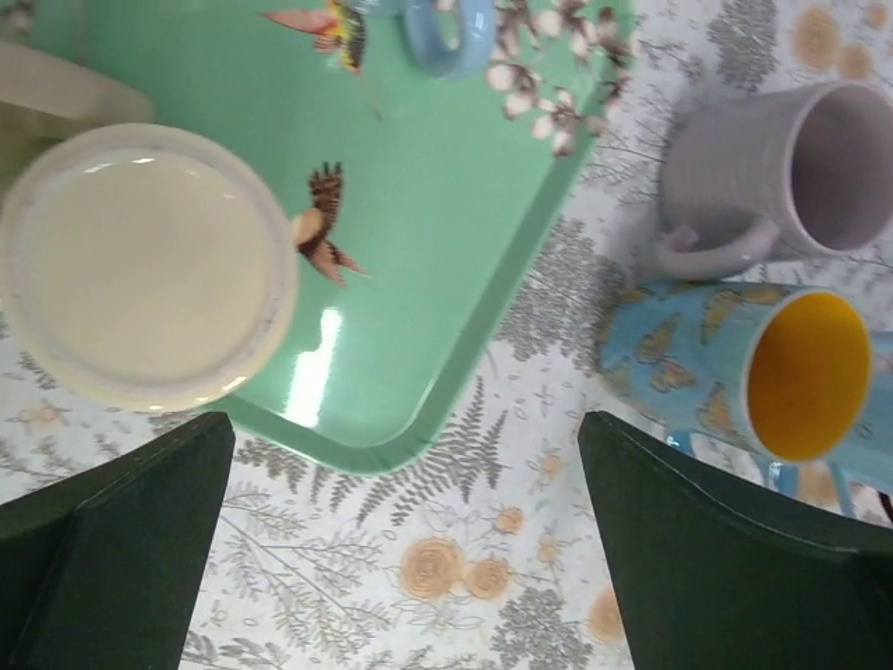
Pushing the cream mug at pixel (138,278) to the tray at pixel (458,182) moves it, in depth from the camera, farther
With respect to the tray at pixel (458,182), the cream mug is positioned to the left in the frame.
